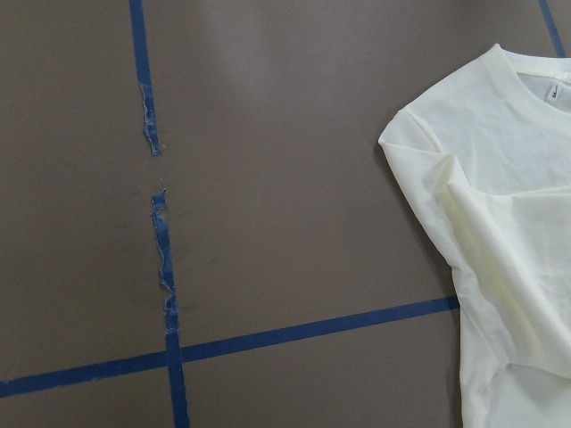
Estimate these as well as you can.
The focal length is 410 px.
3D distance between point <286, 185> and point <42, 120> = 18.2cm
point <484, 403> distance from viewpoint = 30.3cm
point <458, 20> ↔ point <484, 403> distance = 33.5cm
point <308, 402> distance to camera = 28.4cm
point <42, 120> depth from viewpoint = 29.7cm
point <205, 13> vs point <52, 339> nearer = Point <52, 339>
